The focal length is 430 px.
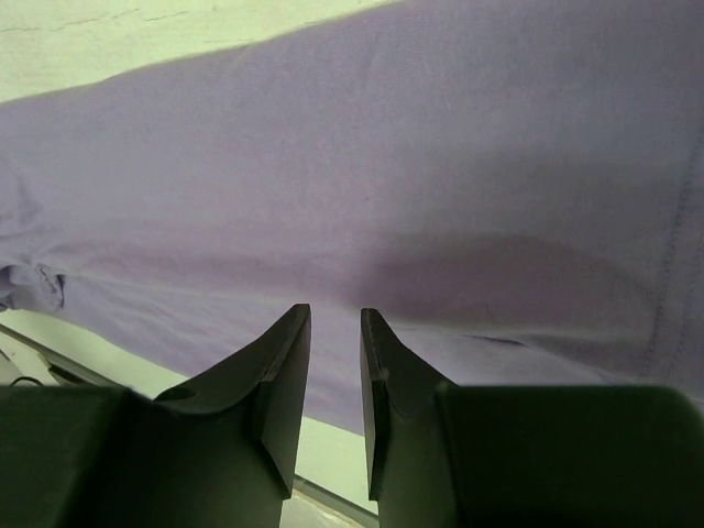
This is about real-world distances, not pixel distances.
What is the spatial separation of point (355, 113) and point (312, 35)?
2.8cm

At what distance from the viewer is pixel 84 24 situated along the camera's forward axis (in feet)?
0.626

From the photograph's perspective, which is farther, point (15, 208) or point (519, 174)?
point (15, 208)

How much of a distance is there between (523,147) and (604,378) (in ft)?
0.308

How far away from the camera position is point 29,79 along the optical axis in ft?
0.780

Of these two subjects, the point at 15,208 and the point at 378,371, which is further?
the point at 15,208

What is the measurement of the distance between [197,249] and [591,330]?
8.14 inches

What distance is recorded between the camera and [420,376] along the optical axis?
0.086 m

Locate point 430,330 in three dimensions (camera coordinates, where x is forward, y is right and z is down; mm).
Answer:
(195, 35, 27)

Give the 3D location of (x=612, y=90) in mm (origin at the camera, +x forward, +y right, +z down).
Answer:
(111, 67, -47)

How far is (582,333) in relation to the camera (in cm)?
15.5

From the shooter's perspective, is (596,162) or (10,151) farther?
(10,151)

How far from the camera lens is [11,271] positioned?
1.476 feet

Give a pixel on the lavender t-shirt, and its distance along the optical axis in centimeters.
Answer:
[385,165], 15.7 centimeters

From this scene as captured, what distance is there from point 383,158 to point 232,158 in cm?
7.7

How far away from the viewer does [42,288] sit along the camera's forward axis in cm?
42.9

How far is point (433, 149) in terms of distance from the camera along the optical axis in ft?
0.473

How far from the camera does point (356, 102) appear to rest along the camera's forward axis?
14.8 centimetres
